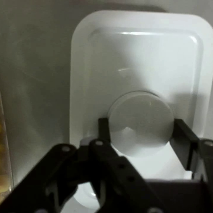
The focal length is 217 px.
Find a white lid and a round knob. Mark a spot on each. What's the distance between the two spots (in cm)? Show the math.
White lid: at (143, 65), depth ≈ 16.3 cm
Round knob: at (141, 121), depth ≈ 16.4 cm
Difference across the image ≈ 4.3 cm
Depth difference = 16.4 − 16.3 = 0.1 cm
Distance = √(difference across the image² + depth difference²) = √(4.3² + 0.1²) = 4.3 cm
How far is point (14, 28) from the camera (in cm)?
20.8
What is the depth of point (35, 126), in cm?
21.7
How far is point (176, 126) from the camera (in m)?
0.16
